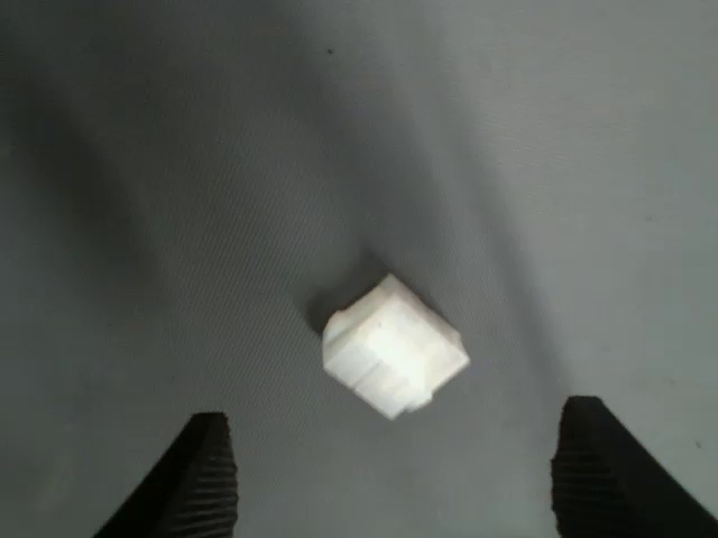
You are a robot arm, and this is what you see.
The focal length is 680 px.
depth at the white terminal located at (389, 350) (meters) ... 0.149
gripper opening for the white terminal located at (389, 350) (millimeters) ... 28
